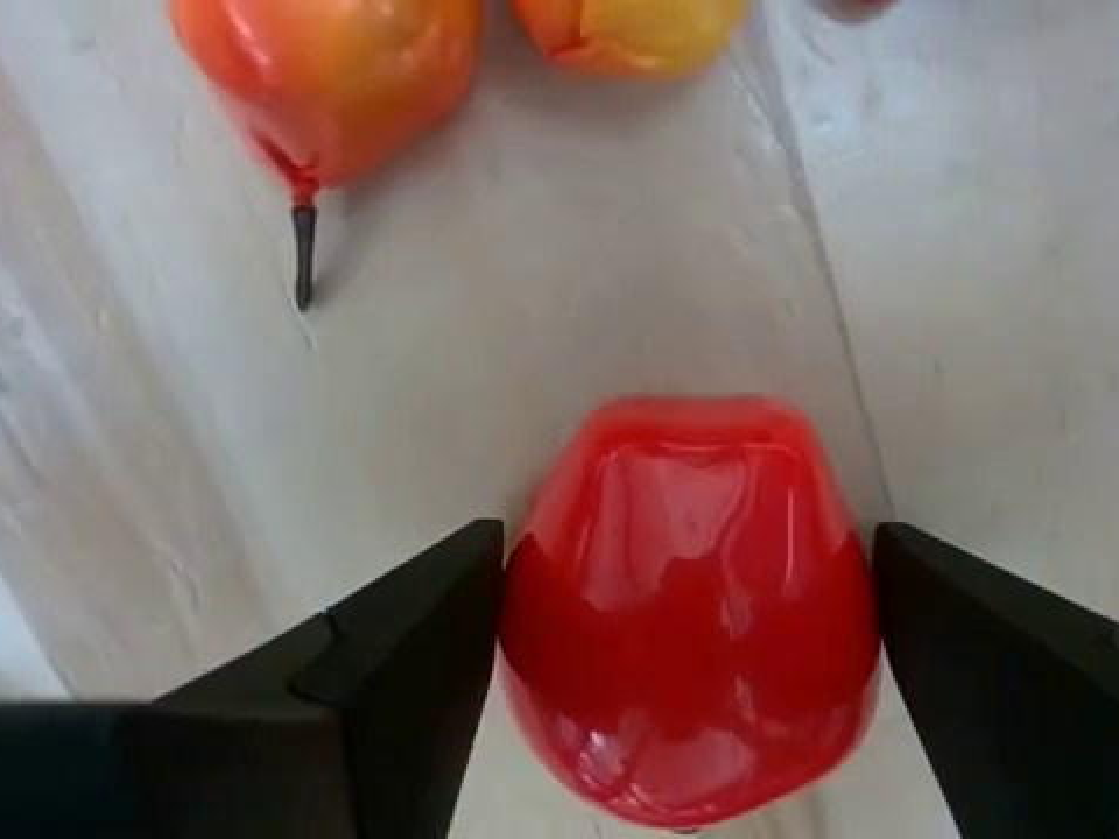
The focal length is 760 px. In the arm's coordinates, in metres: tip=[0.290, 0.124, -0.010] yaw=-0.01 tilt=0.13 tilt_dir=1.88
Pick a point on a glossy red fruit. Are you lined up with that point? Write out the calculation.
Glossy red fruit: at (688, 609)
Spot straight below the gripper: (694, 554)
Error right in the image ≈ -0.002 m
Error up in the image ≈ 0.001 m
Image right, in the arm's axes = (cos(yaw), sin(yaw)) = (cos(-0.01), sin(-0.01)) = (1.000, -0.010)
Image up, in the arm's axes = (-sin(yaw), cos(yaw)) = (0.010, 1.000)
Move = error right · image right + error up · image up = -0.002 · (1.000, -0.010) + 0.001 · (0.010, 1.000) = (-0.002, 0.001) m
Target = tip + move = (0.290, 0.124) + (-0.002, 0.001) = (0.288, 0.125) m
Length of the move = √((-0.002)² + 0.001²) = 0.002 m
Lined up (within 0.02 m)? 0.002 < 0.02, so yes
